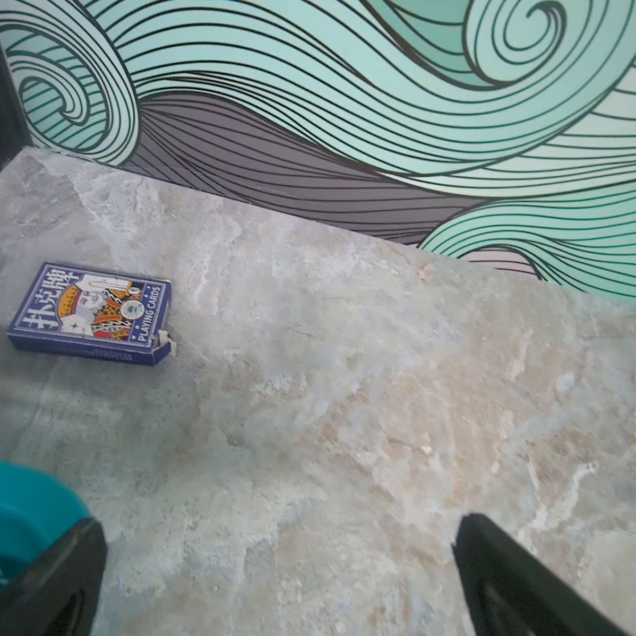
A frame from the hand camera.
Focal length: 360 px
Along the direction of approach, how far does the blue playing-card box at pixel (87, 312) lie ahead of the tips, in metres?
Around 0.154 m to go.
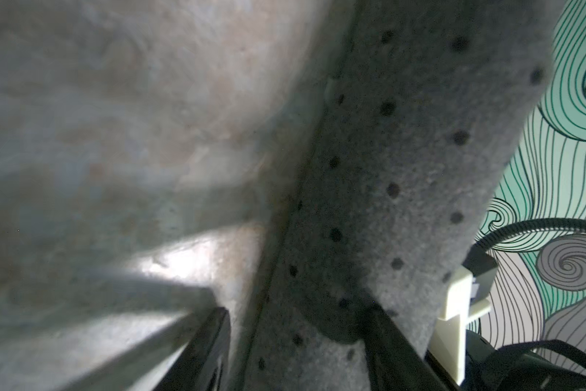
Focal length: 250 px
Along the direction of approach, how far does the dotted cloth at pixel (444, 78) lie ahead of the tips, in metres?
Around 0.014 m to go.
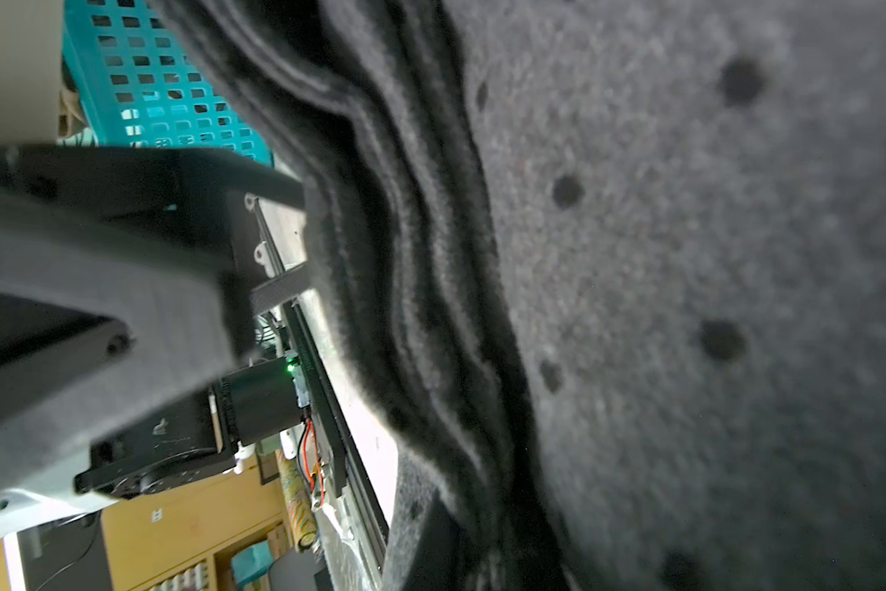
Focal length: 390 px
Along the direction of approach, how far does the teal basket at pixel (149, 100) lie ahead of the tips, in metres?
Around 0.217 m to go.
